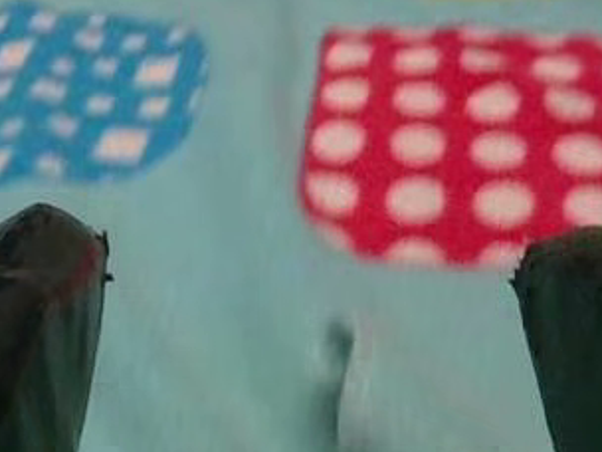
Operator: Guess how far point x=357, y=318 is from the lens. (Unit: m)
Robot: 0.220 metres
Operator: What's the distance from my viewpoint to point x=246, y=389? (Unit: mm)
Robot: 199 millimetres
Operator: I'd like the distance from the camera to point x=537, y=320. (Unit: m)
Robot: 0.102 metres
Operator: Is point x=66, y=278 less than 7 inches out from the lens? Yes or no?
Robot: yes
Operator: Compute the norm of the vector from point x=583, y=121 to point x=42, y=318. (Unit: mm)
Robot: 265 millimetres
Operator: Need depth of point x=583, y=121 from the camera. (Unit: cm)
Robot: 30.0 centimetres
